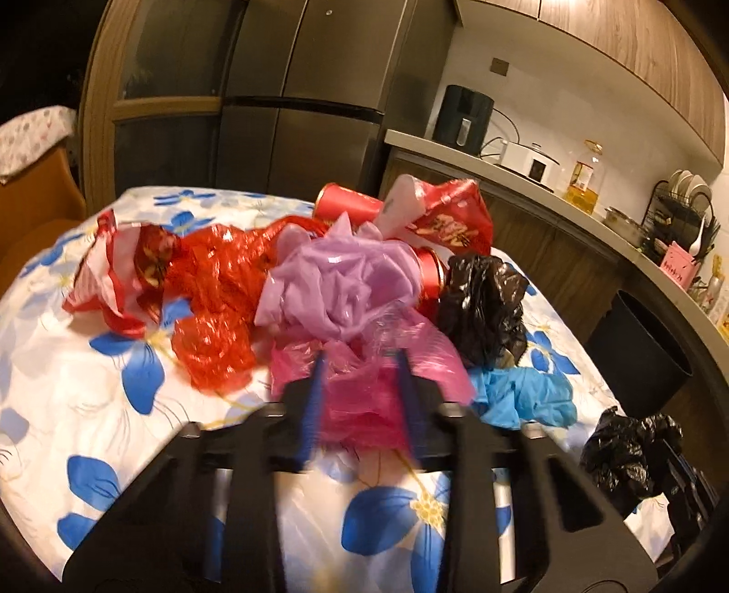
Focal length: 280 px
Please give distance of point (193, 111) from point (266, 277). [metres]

about 1.153 metres

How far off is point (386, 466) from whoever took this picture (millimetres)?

about 127 millimetres

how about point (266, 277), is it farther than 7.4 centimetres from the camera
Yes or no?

yes

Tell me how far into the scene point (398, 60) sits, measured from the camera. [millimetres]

about 626 millimetres

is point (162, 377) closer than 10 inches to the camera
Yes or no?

yes

